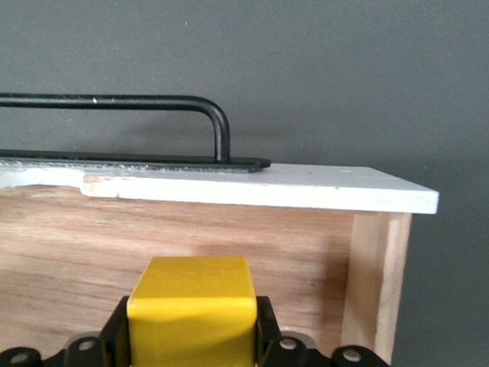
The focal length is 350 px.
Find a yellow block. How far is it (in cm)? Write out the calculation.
Pixel: (192, 324)
Opposite edges: (129, 332), (254, 332)
Size in the image = 254 - 129 = 125 px
Real size ≈ 4.6 cm
Depth = focal length × real size / size in the image = 350 × 4.6 / 125 = 12.9 cm
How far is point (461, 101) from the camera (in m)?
0.289
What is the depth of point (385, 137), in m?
0.300
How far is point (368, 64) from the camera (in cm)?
28.9
